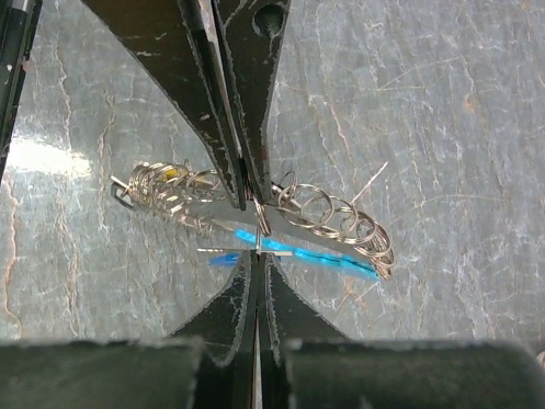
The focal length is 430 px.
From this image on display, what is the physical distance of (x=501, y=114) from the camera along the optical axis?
500mm

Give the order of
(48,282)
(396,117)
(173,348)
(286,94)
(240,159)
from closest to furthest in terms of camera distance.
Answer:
1. (173,348)
2. (240,159)
3. (48,282)
4. (286,94)
5. (396,117)

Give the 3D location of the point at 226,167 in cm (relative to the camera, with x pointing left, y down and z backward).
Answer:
(1.5, -1.2, -14.1)

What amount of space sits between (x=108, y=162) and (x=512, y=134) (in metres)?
0.44

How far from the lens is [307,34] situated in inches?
16.57

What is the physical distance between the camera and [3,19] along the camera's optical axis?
1.043ft

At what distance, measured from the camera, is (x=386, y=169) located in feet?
1.41

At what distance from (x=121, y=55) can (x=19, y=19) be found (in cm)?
7.9

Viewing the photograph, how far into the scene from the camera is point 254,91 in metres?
0.12

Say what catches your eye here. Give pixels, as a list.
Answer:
- keyring [338, 217]

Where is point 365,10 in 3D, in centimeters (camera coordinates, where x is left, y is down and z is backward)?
(-9.8, -20.4, -45.1)

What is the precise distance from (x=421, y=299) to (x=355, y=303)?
7.5 cm

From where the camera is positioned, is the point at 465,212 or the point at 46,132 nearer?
the point at 46,132

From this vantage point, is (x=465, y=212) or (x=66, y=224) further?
(x=465, y=212)

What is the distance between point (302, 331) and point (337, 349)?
51 millimetres

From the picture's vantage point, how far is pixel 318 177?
40.2 cm

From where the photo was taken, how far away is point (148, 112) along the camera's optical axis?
1.163 ft

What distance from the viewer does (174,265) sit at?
0.34 m
